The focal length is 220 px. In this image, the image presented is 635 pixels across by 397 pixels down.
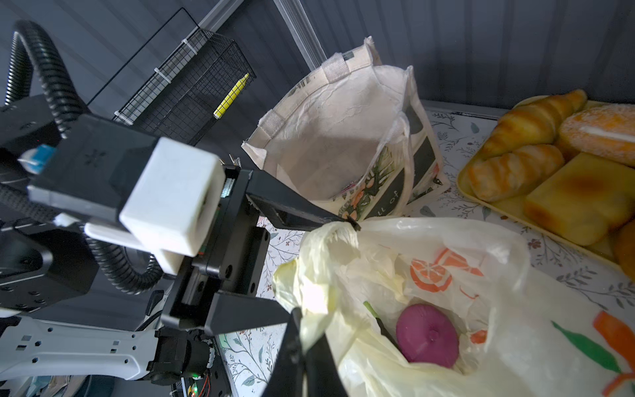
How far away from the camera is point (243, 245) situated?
16.5 cm

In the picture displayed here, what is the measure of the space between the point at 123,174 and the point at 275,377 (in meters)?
0.07

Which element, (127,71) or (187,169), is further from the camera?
(127,71)

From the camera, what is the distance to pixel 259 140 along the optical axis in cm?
39.0

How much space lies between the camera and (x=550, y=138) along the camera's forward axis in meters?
0.34

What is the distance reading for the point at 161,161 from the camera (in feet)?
0.23

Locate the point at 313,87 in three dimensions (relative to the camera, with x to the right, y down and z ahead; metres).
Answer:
(0.012, -0.179, 0.401)

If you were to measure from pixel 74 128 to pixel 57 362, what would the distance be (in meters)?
0.44

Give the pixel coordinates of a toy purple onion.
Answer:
(427, 336)

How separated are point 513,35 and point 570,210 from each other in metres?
0.27

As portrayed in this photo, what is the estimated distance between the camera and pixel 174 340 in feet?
1.42

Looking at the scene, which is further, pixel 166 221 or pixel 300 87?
pixel 300 87

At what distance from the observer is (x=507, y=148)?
36.3 centimetres

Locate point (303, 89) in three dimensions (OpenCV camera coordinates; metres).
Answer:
(-0.005, -0.175, 0.401)

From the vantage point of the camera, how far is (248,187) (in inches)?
6.01

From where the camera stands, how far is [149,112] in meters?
0.53

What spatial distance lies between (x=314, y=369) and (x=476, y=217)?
0.41 meters

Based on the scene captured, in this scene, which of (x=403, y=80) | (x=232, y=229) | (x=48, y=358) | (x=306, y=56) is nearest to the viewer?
(x=232, y=229)
